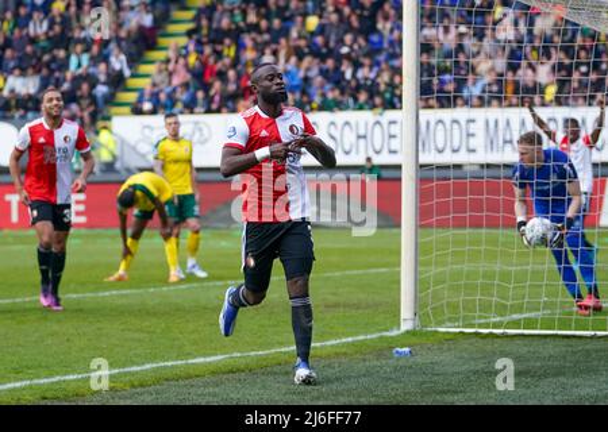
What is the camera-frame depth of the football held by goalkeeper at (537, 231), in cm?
1183.6
